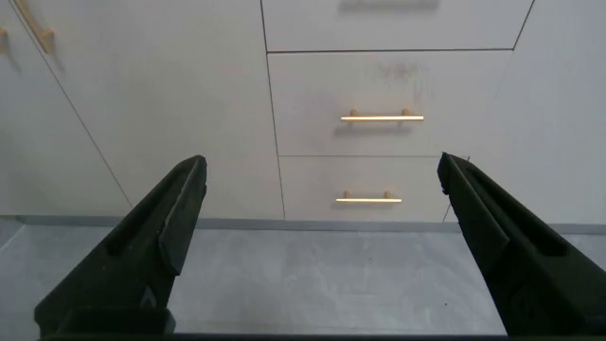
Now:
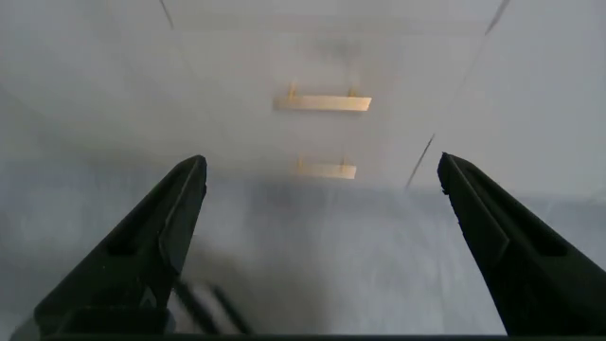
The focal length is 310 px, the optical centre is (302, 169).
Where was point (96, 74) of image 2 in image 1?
[183, 105]
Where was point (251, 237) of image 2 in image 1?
[294, 284]
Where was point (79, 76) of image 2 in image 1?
[166, 108]
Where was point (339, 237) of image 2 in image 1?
[385, 277]
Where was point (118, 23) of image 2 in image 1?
[227, 52]
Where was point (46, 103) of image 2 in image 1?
[118, 142]
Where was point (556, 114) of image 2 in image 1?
[568, 120]
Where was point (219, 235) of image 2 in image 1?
[260, 285]
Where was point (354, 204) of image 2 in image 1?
[393, 245]
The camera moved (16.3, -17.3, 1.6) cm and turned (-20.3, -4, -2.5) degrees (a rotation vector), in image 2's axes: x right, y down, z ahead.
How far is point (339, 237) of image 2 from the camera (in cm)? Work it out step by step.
Match in image 1: (385, 277)
Lens distortion: small
Corrected for the turn = (385, 277) rotated by (20.3, 4, 2.5) degrees = (401, 168)
Parallax in y = 168 - 237 = -69 px
Pixels from centre = 168 - 169 = -1 px
Depth = (focal length * move down - pixels from centre * move ahead) / parallax = (310 * (-17.3) - (-1) * 1.6) / (-69) = (-5363 - (-1.6)) / (-69) = -5361.4 / (-69) = 77.7 cm
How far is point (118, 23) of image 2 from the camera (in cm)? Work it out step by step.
Match in image 1: (227, 52)
Lens distortion: small
Corrected for the turn = (227, 52) rotated by (20.3, 4, 2.5) degrees = (244, -101)
Parallax in x = 244 - 118 = 126 px
Pixels from centre = 244 - 302 = -58 px
Depth = (focal length * move right - pixels from centre * move ahead) / parallax = (310 * 16.3 - (-58) * 1.6) / 126 = (5053 - (-92.8)) / 126 = 5145.8 / 126 = 40.8 cm
